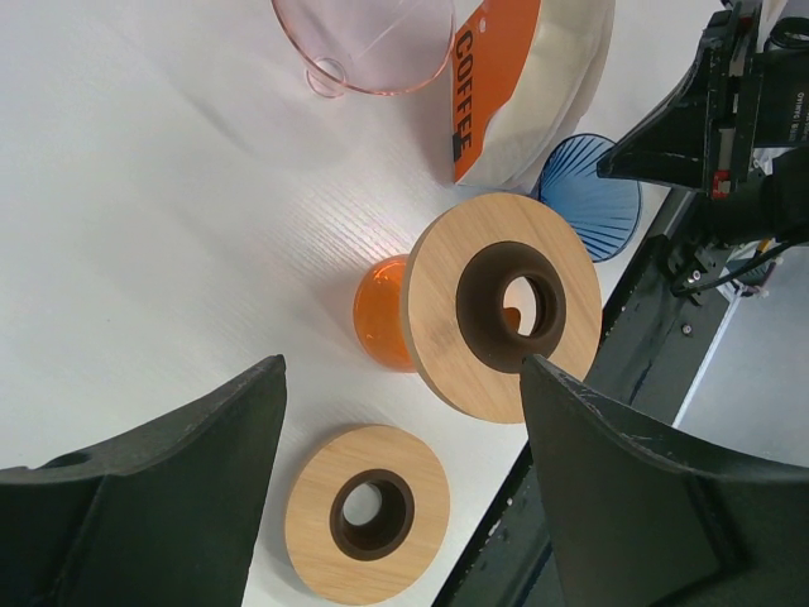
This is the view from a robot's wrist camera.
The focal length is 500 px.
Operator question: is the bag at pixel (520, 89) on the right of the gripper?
Yep
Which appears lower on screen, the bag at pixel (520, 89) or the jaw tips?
The jaw tips
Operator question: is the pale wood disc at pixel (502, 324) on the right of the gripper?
Yep
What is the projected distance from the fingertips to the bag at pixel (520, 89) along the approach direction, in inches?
9.6
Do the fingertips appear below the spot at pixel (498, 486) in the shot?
Nope
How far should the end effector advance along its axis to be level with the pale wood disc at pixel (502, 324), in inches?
2.7
